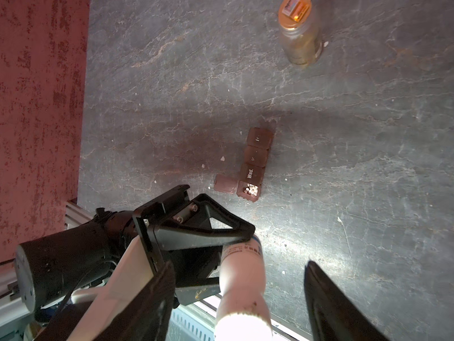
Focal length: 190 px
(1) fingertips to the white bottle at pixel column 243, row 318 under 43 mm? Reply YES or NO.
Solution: YES.
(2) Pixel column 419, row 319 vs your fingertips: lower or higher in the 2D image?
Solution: Lower.
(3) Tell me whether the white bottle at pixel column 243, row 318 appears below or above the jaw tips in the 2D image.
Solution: Below.
